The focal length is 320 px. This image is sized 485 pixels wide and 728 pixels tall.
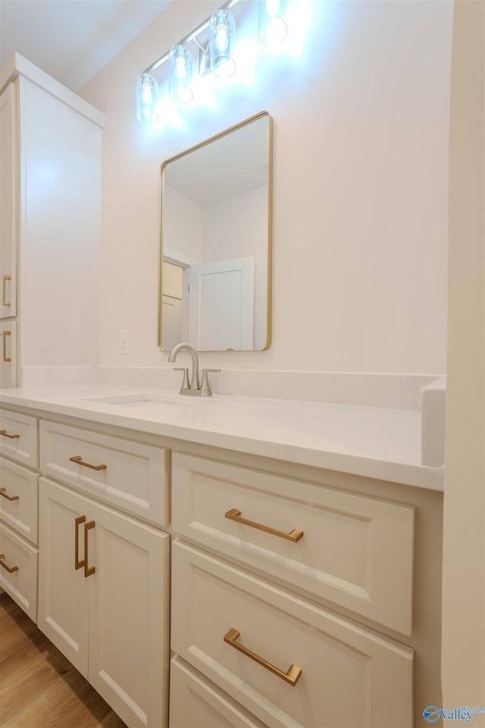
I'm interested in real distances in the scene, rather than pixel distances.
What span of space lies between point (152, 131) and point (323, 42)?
88 centimetres

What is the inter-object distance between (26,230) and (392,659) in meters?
1.94

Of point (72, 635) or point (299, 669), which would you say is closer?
point (299, 669)

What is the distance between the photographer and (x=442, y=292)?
87 centimetres

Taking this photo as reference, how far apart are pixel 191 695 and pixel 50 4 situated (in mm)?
2683

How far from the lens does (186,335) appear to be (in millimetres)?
1419

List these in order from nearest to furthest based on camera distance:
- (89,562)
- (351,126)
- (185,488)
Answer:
1. (185,488)
2. (89,562)
3. (351,126)

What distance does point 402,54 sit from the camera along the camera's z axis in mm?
933

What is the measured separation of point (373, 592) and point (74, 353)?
5.60ft

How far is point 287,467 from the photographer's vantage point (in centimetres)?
52

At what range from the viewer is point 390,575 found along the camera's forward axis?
1.38 feet

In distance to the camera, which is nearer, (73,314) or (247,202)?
(247,202)

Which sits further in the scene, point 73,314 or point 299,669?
point 73,314

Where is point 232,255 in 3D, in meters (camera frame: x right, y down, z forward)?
(-0.04, -0.43, 1.27)

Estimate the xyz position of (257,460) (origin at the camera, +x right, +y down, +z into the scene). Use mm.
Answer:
(26, 168, 550)

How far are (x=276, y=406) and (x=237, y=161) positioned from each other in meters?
0.98

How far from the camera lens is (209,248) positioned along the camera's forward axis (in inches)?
52.8

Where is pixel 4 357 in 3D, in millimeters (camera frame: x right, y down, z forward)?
(-1167, -34, 1563)

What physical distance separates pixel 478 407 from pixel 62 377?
1.77m

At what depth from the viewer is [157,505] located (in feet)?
2.24

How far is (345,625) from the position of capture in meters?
0.46

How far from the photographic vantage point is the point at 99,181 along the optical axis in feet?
5.97

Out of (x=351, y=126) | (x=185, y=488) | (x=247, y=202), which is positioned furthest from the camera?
(x=247, y=202)
